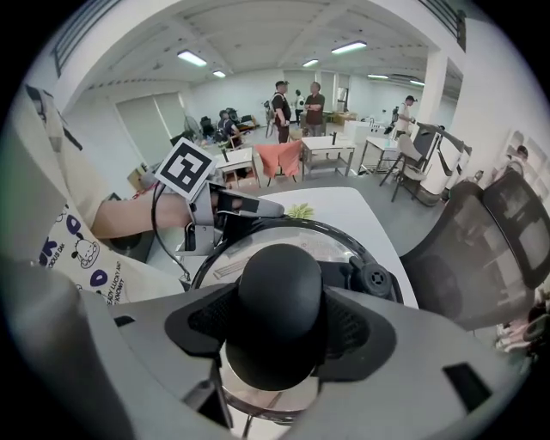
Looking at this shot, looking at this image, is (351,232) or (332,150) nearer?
(351,232)

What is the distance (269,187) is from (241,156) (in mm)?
682

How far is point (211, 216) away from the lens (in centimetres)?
15.7

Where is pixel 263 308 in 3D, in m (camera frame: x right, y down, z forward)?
(-0.010, 0.053, 0.071)

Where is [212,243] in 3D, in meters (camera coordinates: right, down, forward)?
(-0.095, 0.031, 0.172)

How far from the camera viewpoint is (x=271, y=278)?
79mm

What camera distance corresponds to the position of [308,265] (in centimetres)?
8.6

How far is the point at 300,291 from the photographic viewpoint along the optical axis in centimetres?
7.3

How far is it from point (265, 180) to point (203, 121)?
519.8 centimetres

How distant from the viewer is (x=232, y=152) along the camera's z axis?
1.67 m

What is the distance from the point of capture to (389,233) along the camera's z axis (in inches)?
47.94

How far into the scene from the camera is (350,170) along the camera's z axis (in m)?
2.39

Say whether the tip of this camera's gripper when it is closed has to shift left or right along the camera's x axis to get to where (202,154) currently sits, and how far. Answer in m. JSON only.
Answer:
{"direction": "left", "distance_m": 0.086}

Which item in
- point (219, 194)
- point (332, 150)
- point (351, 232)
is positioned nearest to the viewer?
point (219, 194)

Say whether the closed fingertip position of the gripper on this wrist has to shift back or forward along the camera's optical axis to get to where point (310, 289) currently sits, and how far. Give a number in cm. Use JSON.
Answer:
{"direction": "back", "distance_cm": 3.1}

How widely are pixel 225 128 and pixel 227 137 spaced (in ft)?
0.68

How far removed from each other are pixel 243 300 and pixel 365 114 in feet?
29.19

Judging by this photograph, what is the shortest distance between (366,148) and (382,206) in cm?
125.7

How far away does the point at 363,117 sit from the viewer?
201.09 inches

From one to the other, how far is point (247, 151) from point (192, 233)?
179.5 cm

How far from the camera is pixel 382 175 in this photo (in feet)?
6.05

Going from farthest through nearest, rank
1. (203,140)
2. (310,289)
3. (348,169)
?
(203,140), (348,169), (310,289)

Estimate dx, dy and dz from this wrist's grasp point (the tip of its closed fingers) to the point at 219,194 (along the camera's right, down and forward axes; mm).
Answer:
(-78, -92, 66)

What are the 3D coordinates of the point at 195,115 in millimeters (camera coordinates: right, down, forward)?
(-3787, -4821, 4275)

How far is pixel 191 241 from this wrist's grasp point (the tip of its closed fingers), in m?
0.14

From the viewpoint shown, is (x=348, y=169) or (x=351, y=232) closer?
(x=351, y=232)

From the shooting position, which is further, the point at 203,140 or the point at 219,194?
the point at 203,140
